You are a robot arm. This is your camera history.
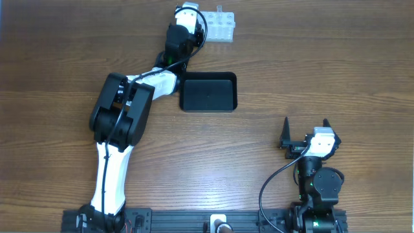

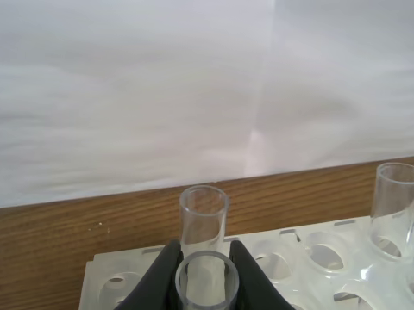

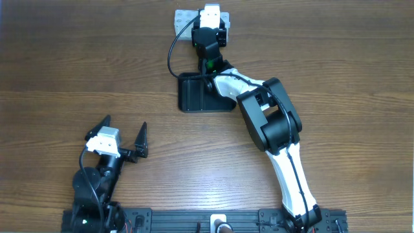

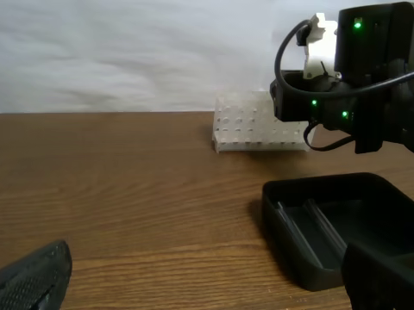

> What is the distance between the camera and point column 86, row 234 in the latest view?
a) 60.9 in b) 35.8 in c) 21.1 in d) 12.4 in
d
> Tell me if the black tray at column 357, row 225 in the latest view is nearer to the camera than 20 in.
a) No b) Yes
b
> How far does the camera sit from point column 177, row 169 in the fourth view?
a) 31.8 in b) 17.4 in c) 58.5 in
b
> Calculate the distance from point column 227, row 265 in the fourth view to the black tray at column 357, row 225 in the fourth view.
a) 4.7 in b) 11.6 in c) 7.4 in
c
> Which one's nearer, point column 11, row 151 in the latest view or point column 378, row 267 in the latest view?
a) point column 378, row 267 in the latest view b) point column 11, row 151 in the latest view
a
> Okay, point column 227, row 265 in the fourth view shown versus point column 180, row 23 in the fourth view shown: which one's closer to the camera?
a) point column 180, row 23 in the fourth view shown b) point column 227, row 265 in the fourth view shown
b
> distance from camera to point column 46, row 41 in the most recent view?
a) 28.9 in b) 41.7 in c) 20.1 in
c
